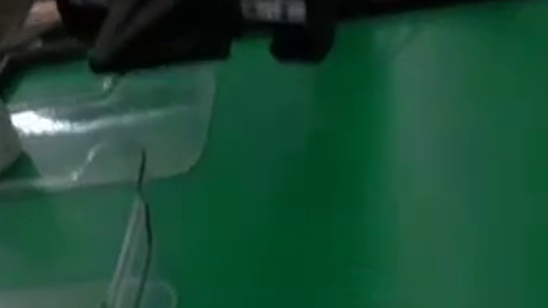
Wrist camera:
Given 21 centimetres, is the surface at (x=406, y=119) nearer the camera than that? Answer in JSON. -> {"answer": false}
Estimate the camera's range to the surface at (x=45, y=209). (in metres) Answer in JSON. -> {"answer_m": 0.496}
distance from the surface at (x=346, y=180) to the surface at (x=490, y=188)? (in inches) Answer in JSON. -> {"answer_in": 4.0}
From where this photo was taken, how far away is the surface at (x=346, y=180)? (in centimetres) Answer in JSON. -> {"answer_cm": 45.9}
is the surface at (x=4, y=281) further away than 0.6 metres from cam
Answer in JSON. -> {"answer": false}
